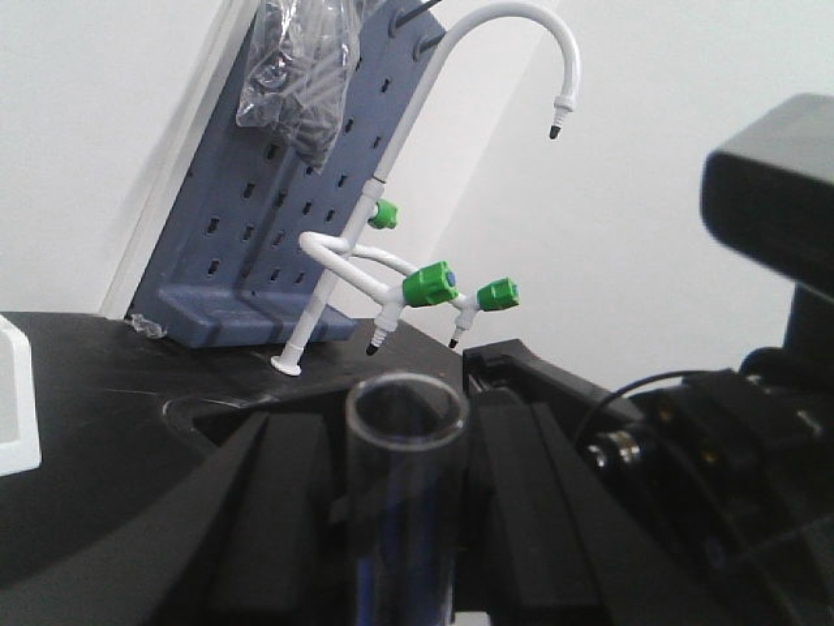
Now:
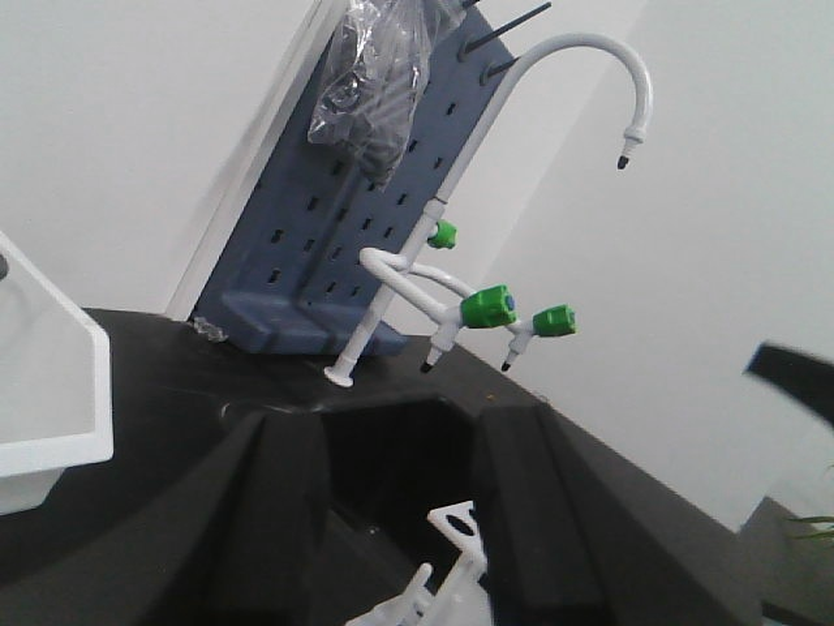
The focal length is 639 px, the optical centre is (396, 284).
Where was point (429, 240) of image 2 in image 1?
[370, 221]
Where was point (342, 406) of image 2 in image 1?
[290, 395]
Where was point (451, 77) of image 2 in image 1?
[383, 54]
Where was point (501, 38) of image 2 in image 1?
[431, 11]
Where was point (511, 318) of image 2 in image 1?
[452, 294]
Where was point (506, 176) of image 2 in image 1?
[446, 153]
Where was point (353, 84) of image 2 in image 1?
[280, 63]
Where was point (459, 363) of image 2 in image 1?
[408, 343]
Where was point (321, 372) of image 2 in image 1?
[268, 362]
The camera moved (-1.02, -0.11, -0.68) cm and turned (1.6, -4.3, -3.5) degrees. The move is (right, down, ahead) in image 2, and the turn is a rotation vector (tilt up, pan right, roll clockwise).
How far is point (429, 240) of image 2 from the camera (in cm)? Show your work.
Same point in image 1: (370, 221)
Lens distortion: small
Without the rotation = (370, 221) rotated by (-1.6, 4.3, 3.5) degrees = (421, 239)
Disparity in x = 421 - 429 = -8 px, too small to triangulate
Depth ≈ 86.1 cm
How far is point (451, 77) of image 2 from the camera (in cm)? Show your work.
Same point in image 1: (383, 54)
Lens distortion: small
Without the rotation = (383, 54) rotated by (-1.6, 4.3, 3.5) degrees = (444, 75)
Disparity in x = 444 - 451 = -7 px, too small to triangulate
Depth ≈ 93.2 cm
